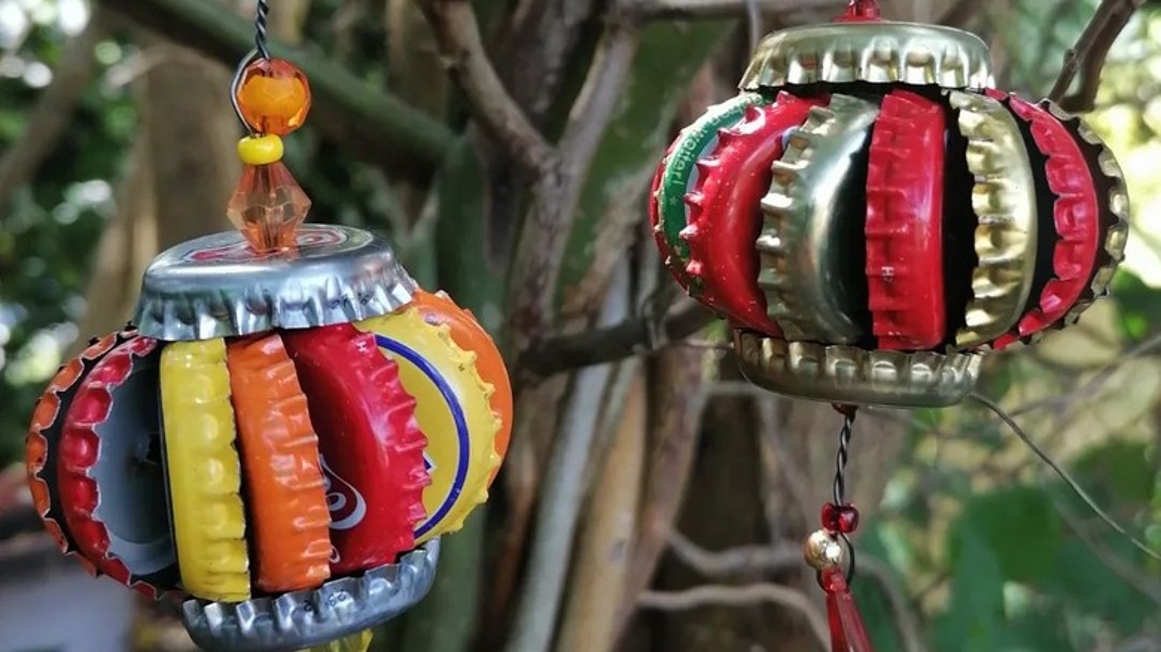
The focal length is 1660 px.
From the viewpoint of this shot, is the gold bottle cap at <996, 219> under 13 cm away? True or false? False
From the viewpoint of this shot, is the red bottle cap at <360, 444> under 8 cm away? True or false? False
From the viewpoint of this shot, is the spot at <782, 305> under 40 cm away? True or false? True
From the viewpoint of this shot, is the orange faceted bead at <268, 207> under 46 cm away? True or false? True
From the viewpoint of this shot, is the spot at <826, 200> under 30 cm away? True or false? True
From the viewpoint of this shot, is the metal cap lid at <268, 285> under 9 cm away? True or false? False
